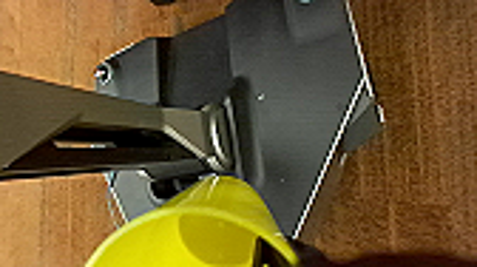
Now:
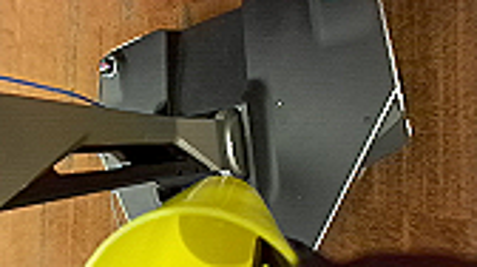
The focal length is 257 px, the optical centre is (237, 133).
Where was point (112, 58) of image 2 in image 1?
[106, 66]
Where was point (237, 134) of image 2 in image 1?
[222, 127]
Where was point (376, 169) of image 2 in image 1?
[360, 161]
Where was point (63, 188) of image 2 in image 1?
[61, 160]
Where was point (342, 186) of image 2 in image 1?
[319, 169]
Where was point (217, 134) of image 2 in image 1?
[203, 125]
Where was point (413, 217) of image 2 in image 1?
[398, 206]
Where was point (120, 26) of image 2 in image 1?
[115, 38]
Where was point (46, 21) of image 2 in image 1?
[44, 37]
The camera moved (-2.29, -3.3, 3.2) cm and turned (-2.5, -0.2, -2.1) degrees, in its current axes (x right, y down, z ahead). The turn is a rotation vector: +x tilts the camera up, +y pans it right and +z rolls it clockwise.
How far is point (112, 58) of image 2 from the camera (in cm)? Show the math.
Match in image 1: (106, 66)
Lens distortion: small
Without the rotation = (106, 66) rotated by (2.5, 0.2, 2.1) degrees = (108, 49)
Disparity in y = 49 − 58 = -9 px, too small to triangulate
Depth ≈ 63.0 cm
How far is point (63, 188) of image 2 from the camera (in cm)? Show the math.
Match in image 1: (61, 160)
Lens distortion: small
Without the rotation = (61, 160) rotated by (2.5, 0.2, 2.1) degrees = (62, 142)
Disparity in y = 142 − 188 = -46 px
Pixels from centre = 142 − 133 = 9 px
Depth = (focal length × move down − pixels from centre × move ahead) ÷ disparity = (257 × (-3.3) − 9 × 3.2) ÷ (-46) = (-848.1 − 28.8) ÷ (-46) = -876.9 ÷ (-46) = 19.1 cm
